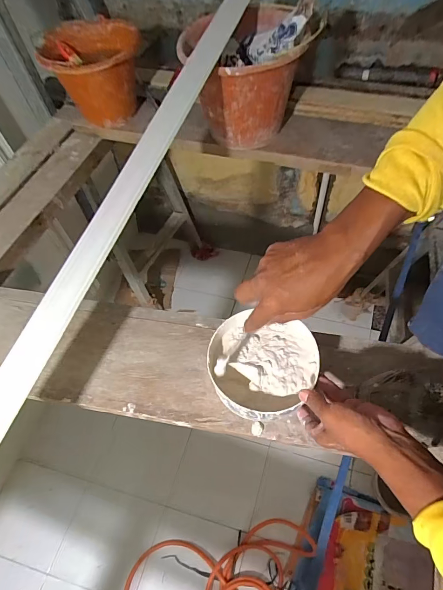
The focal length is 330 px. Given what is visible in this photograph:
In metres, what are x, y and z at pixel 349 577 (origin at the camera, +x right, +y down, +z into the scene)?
(0.523, 1.163, 1.120)

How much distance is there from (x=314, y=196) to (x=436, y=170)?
1.573 meters

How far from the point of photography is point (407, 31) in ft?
4.115

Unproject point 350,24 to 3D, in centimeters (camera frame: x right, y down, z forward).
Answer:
(43.3, -85.2, 131.3)

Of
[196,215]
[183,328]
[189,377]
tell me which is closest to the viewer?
[189,377]

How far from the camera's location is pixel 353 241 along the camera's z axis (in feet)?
1.168

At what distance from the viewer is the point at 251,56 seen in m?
0.924

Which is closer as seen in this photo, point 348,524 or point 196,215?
point 348,524

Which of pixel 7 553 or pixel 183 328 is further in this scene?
pixel 7 553

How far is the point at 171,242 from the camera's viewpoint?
2288mm

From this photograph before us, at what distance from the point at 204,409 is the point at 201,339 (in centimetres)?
13.3

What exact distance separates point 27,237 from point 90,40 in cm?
57.7

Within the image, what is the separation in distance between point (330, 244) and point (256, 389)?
25.2cm

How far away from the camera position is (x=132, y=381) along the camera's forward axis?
561mm

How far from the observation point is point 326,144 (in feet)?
3.100

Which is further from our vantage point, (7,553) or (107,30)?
(7,553)

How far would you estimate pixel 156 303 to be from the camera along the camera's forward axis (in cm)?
191.7

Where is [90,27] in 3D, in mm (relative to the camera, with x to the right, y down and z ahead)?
(-337, -661, 1048)

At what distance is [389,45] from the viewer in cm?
129.9

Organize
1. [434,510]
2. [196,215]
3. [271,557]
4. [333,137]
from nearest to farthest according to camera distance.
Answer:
[434,510], [333,137], [271,557], [196,215]

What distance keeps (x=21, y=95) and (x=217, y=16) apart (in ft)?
2.436

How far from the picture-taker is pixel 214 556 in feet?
3.976

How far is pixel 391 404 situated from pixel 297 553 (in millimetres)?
1207
